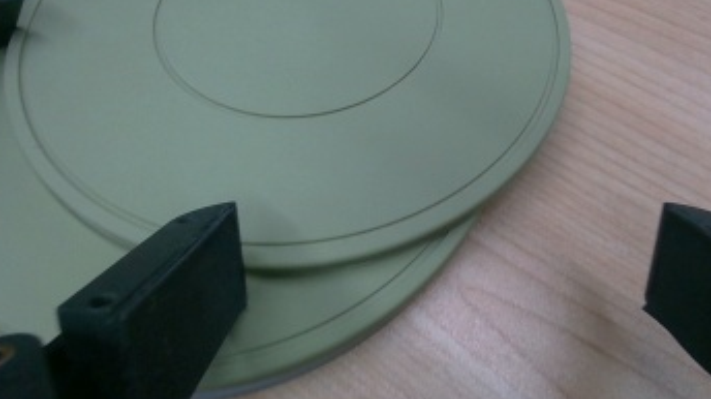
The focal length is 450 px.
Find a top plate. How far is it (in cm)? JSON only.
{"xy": [315, 81], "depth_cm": 12.0}
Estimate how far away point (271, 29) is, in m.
0.13
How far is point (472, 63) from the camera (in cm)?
12.4
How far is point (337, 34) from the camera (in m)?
0.13
